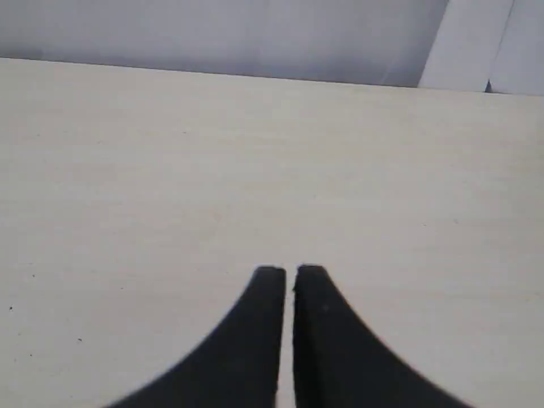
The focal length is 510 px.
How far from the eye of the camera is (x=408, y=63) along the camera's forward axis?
73.7cm

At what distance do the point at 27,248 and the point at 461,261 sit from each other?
0.335m

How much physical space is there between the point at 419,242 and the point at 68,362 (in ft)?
0.924

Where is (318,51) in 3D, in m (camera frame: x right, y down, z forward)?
(0.066, -0.217, 0.716)

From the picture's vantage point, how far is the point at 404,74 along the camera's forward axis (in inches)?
29.37

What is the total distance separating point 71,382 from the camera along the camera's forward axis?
0.290 metres

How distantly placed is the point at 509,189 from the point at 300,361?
48.5 centimetres

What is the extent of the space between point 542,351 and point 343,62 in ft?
1.626

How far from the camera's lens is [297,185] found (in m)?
0.483

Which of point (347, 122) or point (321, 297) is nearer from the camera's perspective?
point (321, 297)

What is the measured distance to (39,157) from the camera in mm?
472

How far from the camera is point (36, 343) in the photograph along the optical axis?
30.9 centimetres

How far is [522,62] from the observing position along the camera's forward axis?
740 mm

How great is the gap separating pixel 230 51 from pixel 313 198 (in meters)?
0.328

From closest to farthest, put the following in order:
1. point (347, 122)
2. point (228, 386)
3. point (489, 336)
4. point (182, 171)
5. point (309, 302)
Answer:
1. point (228, 386)
2. point (309, 302)
3. point (489, 336)
4. point (182, 171)
5. point (347, 122)

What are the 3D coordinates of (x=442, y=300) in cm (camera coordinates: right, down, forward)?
(12.6, 7.1, 37.6)

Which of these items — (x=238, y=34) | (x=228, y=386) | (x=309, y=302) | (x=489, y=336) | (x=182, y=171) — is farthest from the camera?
(x=238, y=34)

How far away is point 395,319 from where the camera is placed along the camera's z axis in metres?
0.355

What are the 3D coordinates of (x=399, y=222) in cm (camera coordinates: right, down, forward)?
(11.4, 1.6, 45.2)

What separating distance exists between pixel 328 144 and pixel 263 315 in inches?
18.87

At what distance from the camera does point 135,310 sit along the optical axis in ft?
1.106

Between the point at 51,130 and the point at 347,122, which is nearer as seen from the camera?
the point at 51,130

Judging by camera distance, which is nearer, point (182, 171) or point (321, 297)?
point (321, 297)
